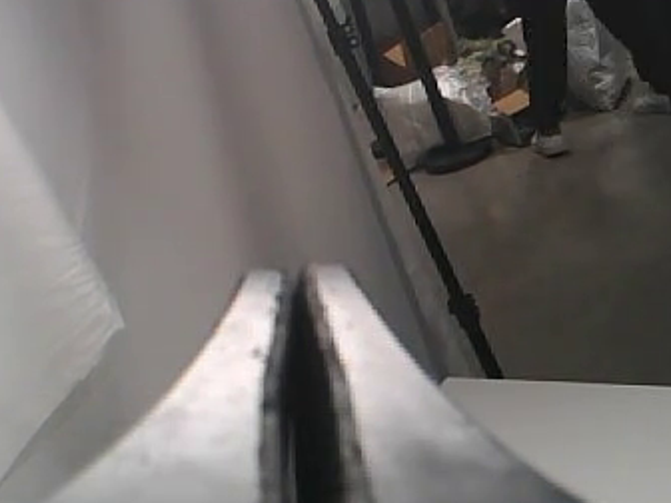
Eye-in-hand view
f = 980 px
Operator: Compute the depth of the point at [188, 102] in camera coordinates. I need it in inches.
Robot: 41.0
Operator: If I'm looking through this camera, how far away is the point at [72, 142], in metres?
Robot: 0.955
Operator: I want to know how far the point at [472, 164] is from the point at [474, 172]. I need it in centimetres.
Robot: 10.0
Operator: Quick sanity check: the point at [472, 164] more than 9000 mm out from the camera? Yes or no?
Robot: no
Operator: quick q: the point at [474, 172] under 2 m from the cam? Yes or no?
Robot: no
